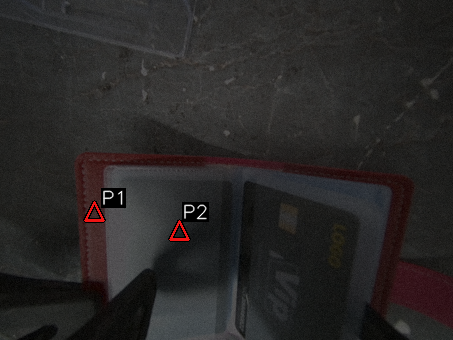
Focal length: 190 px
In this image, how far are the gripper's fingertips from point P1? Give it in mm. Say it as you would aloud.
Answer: seventy-four millimetres
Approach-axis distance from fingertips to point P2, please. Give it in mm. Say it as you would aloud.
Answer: nine millimetres
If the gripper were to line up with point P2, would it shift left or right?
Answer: left
